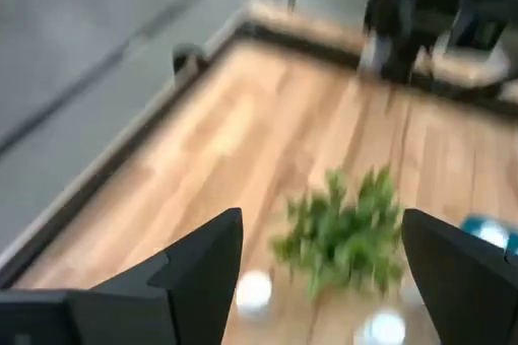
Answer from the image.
If a card slides sideways across the lens and the plant at (347, 232) is still visible after the bottle at (254, 290) is hidden, which side did the card come from, left or right?
Left

In normalised coordinates running from -1 at the right edge to +1 at the left edge, is the plant at (347, 232)'s horizontal coordinate positive or negative?
Negative

If the image is revealed gradually from the bottom up, which of the plant at (347, 232) or the bottle at (254, 290) appears last?
The plant

Cropping away the upper part of the picture bit by bit, which of the plant at (347, 232) or the bottle at (254, 290) is the last to remain?
The bottle

